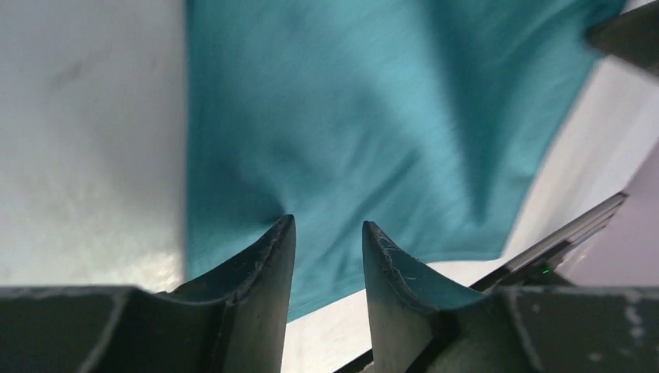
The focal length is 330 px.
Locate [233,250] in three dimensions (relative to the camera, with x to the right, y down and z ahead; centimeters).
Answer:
(-4.3, 2.7, 14.6)

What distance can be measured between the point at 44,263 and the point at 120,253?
21mm

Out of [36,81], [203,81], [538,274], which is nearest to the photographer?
[36,81]

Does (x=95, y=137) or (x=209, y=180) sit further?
(x=209, y=180)

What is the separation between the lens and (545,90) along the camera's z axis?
216mm

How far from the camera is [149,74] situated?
94 millimetres

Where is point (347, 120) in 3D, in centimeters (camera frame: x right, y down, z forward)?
(0.7, -2.9, 14.4)

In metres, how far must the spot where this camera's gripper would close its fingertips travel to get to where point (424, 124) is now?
0.08

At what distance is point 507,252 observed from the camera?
393mm

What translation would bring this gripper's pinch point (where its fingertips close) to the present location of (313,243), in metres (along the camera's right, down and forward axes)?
(-0.008, 0.012, 0.026)

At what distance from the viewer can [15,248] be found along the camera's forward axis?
0.321ft

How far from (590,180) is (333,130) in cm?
44.5

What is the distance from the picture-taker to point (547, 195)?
36.5 cm

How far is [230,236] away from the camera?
0.14 m

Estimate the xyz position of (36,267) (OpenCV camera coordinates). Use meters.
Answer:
(-0.092, 0.025, 0.104)

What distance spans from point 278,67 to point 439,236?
0.18m

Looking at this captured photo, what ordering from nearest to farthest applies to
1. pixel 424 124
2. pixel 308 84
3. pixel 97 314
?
pixel 97 314 < pixel 308 84 < pixel 424 124

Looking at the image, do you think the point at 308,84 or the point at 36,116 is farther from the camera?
the point at 308,84

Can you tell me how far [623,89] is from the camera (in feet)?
1.06

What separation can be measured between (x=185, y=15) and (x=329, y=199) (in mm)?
98

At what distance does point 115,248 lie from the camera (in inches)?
4.54

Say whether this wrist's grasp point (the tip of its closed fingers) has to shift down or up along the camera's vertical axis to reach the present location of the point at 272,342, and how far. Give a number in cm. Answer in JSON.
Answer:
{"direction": "down", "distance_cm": 2.6}

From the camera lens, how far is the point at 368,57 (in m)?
0.13

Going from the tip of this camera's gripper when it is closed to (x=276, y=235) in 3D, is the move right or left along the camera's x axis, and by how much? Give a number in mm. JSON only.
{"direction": "left", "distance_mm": 18}

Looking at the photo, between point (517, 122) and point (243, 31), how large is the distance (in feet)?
0.62

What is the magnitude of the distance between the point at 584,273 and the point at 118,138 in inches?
35.54

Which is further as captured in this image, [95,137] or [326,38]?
[326,38]
